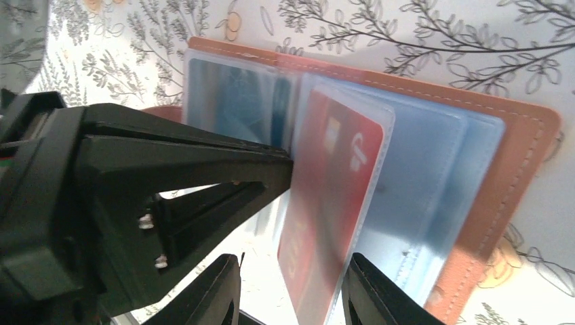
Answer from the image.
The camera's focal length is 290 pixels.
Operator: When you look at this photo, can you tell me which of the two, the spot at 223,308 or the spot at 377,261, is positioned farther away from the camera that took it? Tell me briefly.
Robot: The spot at 377,261, by depth.
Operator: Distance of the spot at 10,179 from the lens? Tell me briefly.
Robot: Roughly 7.2 cm.
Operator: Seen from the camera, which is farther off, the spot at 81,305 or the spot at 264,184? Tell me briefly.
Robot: The spot at 264,184, it's more distant.
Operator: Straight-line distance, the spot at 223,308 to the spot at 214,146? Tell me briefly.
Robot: Somewhere around 5.9 cm.
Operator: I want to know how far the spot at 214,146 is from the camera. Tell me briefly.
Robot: 11.3 cm from the camera.
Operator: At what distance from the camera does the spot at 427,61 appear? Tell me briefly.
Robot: Depth: 9.6 cm.
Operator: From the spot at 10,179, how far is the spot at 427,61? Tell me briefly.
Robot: Roughly 12.4 cm.
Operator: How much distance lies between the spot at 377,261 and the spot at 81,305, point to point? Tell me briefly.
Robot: Looks like 10.0 cm.
